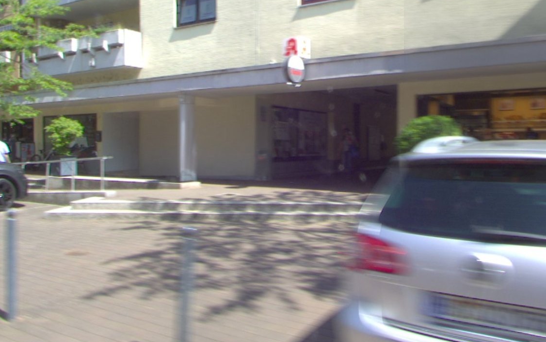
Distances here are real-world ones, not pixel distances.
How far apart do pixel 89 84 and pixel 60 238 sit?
45.0 feet

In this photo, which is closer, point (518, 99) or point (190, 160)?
point (190, 160)

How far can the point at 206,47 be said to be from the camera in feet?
53.3

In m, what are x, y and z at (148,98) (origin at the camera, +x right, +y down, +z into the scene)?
(-4.27, -2.40, 16.40)

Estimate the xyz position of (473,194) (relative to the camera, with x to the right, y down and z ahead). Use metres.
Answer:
(1.01, 0.11, 2.35)

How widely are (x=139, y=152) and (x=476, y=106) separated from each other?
45.4ft

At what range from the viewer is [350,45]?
43.5ft

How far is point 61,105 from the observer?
62.7ft

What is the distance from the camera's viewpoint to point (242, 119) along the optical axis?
15.6m

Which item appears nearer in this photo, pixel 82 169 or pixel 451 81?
pixel 451 81

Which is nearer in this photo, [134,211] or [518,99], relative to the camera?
[134,211]

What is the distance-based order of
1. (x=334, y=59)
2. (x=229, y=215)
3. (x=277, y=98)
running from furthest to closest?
(x=277, y=98)
(x=334, y=59)
(x=229, y=215)

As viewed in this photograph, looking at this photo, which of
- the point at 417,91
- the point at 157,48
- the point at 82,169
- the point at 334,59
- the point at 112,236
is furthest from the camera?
the point at 82,169

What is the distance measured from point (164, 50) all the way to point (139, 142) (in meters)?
5.12

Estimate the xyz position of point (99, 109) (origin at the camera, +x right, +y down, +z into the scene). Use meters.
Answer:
(-7.07, -2.42, 19.64)

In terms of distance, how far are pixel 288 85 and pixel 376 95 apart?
659cm

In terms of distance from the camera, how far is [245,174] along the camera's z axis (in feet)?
51.0

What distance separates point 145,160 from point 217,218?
9496 mm

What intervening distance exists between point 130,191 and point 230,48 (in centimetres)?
583

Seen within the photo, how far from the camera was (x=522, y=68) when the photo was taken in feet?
31.6

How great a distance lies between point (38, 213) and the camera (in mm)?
10217

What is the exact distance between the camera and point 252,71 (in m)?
12.6

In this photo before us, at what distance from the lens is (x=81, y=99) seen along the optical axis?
55.3 feet
